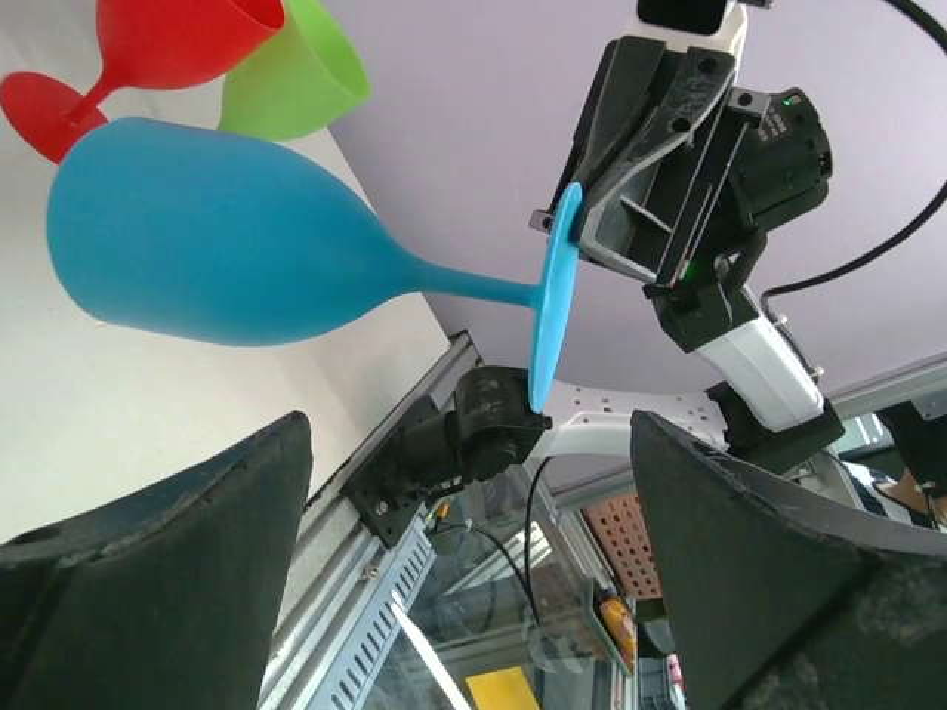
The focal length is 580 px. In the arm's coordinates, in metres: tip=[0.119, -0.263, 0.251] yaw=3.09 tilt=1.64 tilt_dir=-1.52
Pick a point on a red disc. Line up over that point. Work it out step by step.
Red disc: at (37, 102)
Going straight down, the gripper lands: left of the image
Error right in the image ≈ -0.139 m (measured in the arm's xy plane; from this camera angle, the point appears right of the landing spot)
Error up in the image ≈ 0.290 m
Image right, in the arm's axes = (cos(yaw), sin(yaw)) = (cos(3.09), sin(3.09)) = (-0.999, 0.052)
Image up, in the arm's axes = (-sin(yaw), cos(yaw)) = (-0.052, -0.999)
Move = error right × image right + error up × image up = -0.139 × (-0.999, 0.052) + 0.290 × (-0.052, -0.999) = (0.124, -0.297) m
New position = tip + move = (0.119, -0.263) + (0.124, -0.297) = (0.243, -0.560) m
Length of the move = √(0.124² + (-0.297)²) = 0.322 m
Lined up before the move (within 0.02 m)? 0.322 ≥ 0.02, so no
